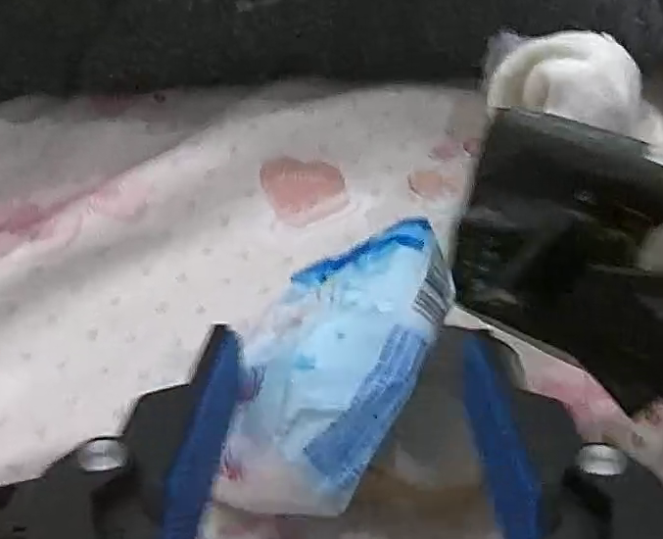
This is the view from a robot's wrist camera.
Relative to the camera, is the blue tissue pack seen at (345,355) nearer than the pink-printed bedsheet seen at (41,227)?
yes

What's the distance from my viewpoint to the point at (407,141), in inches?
roughly 9.0 inches

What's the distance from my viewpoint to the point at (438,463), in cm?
roughly 13.4 centimetres

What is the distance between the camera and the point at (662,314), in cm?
roughly 10.8 centimetres

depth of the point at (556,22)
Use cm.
roughly 22.6 centimetres

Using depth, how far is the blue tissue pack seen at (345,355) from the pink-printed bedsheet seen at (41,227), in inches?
roughly 4.7 inches

